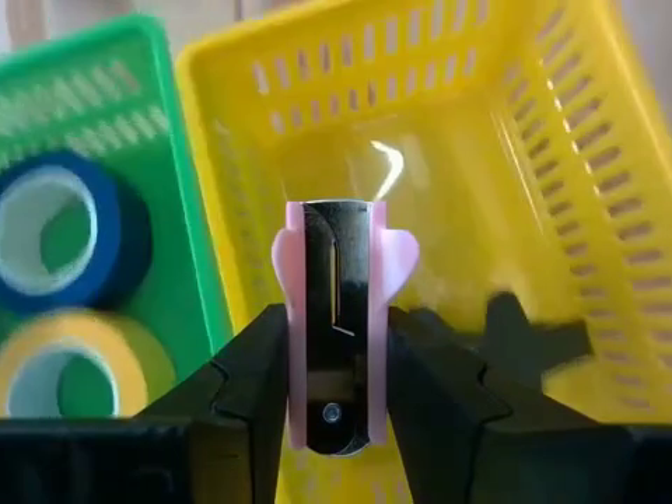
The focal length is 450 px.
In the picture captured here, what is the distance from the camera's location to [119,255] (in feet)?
0.519

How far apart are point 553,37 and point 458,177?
2.15 inches

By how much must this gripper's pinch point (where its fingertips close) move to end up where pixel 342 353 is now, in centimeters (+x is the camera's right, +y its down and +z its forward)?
(0.0, 0.0, -2.1)

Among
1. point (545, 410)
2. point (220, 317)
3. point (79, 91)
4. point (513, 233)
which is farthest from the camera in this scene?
point (513, 233)

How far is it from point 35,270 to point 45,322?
0.103 ft

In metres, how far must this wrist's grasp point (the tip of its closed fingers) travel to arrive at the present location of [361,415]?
0.024

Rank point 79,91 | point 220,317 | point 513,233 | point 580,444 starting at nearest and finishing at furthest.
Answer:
point 580,444, point 220,317, point 79,91, point 513,233

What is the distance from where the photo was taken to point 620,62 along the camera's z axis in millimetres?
115

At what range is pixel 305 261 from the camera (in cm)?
8.9

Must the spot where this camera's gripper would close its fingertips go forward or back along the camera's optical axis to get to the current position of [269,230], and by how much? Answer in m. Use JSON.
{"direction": "forward", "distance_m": 0.043}

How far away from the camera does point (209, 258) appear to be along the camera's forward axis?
0.123 meters

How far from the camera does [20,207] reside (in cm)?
16.5

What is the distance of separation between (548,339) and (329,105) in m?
0.106

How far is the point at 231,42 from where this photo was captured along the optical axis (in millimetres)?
129

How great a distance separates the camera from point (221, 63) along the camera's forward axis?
0.134 m

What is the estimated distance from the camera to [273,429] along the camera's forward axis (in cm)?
7.1

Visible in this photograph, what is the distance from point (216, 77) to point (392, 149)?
72 mm

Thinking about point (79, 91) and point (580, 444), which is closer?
point (580, 444)

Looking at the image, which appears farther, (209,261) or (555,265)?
(555,265)

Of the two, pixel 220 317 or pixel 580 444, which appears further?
pixel 220 317

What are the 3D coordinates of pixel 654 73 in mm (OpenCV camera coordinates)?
(118, -66, 177)

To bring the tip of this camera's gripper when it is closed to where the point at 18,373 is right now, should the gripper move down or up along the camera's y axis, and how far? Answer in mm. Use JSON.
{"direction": "down", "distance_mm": 23}

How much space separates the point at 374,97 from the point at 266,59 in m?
0.045

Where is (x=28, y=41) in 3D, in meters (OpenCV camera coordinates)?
(-0.145, -0.099, 0.201)

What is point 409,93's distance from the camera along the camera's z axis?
0.168m

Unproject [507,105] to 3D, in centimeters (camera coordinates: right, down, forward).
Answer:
(6.1, -5.3, 16.8)

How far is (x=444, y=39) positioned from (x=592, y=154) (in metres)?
0.057
